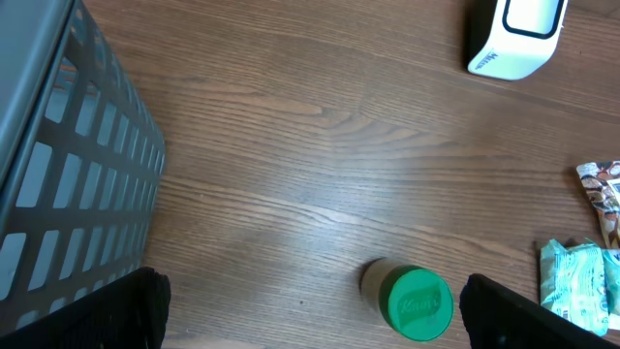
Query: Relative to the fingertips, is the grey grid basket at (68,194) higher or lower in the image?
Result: In the image, the grey grid basket at (68,194) appears higher than the fingertips.
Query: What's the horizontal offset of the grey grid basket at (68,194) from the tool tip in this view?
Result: Roughly 114 millimeters to the left for the grey grid basket at (68,194).
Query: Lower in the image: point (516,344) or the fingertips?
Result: Point (516,344) is lower in the image.
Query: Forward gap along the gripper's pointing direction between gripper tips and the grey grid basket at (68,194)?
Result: 58 millimeters along the approach axis.
